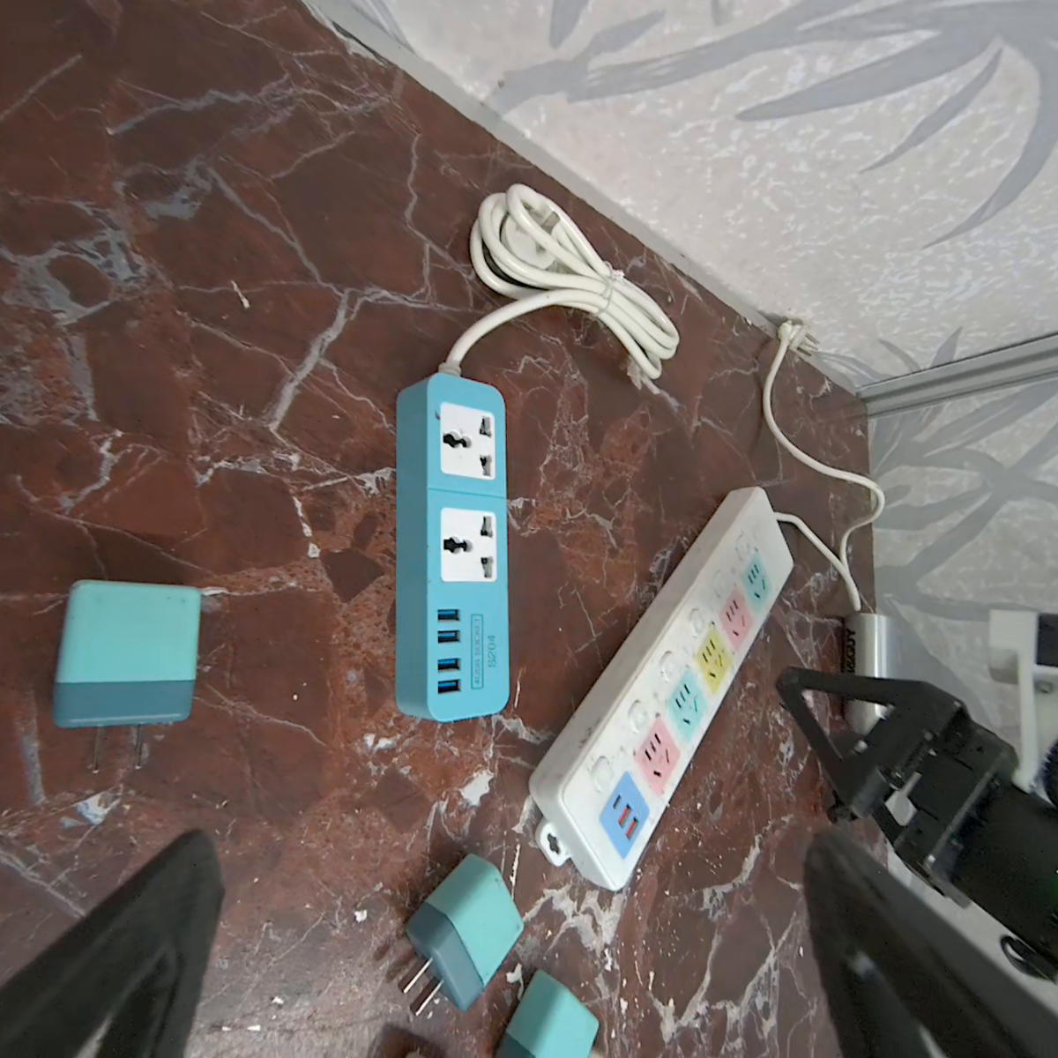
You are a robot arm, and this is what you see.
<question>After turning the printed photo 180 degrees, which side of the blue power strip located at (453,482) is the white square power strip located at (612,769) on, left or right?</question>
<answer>left</answer>
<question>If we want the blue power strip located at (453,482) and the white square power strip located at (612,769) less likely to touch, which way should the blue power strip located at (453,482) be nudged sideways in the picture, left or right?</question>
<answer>left</answer>
